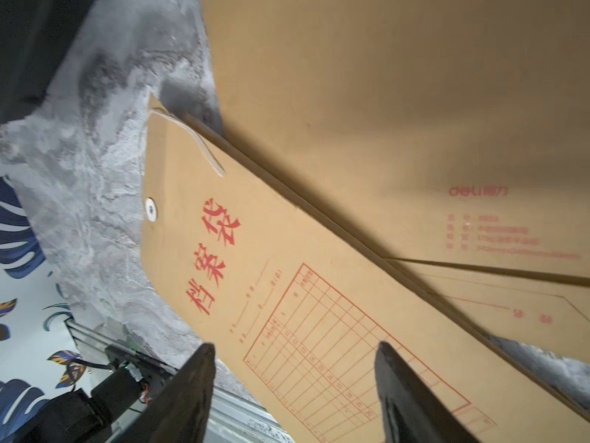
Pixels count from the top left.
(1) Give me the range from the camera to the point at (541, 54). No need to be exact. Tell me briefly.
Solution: Close to 10 centimetres.
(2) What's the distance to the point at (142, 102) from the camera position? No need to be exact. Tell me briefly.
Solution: It's about 24 centimetres away.
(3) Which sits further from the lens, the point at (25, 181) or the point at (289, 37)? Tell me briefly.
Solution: The point at (25, 181) is the farther one.
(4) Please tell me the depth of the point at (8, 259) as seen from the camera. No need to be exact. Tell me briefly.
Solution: It's about 54 centimetres away.
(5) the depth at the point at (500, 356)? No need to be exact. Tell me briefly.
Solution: Somewhere near 15 centimetres.
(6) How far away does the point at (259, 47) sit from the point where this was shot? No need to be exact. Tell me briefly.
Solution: I'd estimate 16 centimetres.
